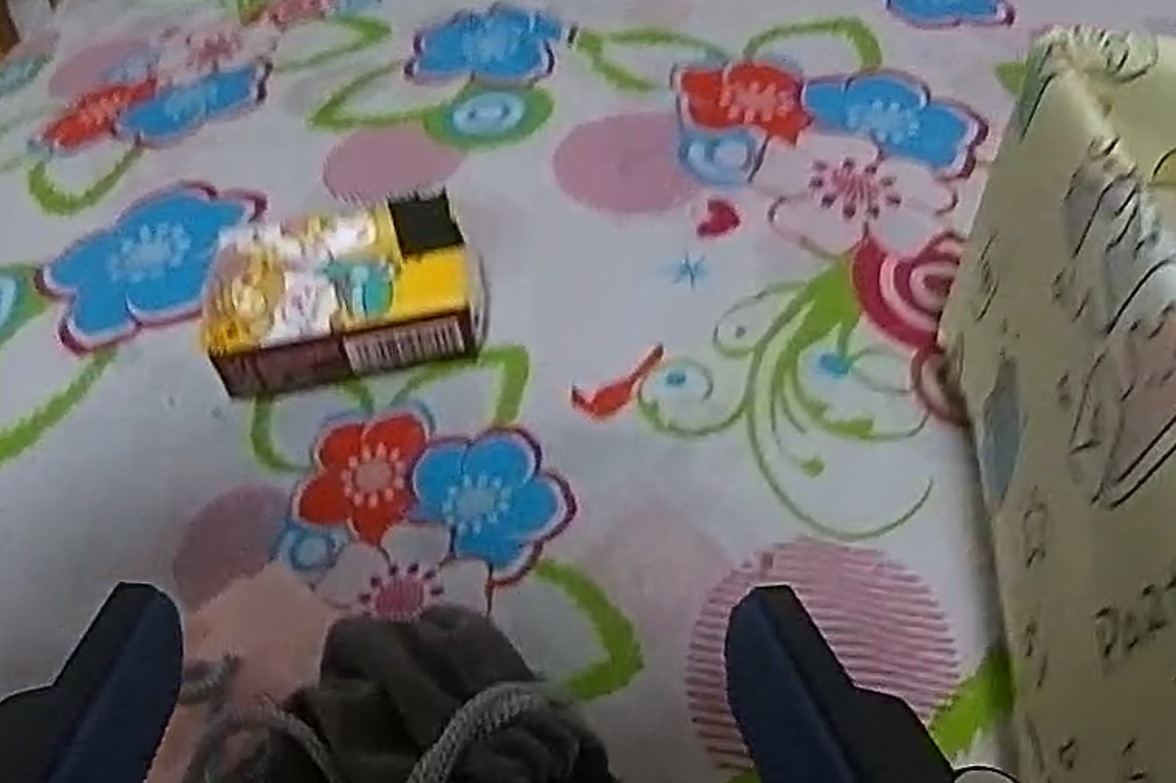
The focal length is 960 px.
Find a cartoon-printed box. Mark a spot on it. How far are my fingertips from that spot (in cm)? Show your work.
Where the fingertips would meet: at (460, 618), depth: about 12.9 cm
Cartoon-printed box: at (325, 296), depth: about 25.3 cm
Ahead = object depth - fingertip depth = 25.3 - 12.9 = 12.4 cm
Right of the fingertips: about -3.5 cm
Down from the fingertips: about -5.2 cm
Total distance = sqrt(ahead^2 + right^2 + down^2) = sqrt(12.4^2 + (-3.5)^2 + (-5.2)^2) = 13.9 cm
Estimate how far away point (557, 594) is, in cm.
20.2
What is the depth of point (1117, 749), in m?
0.102
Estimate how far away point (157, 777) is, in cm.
17.4
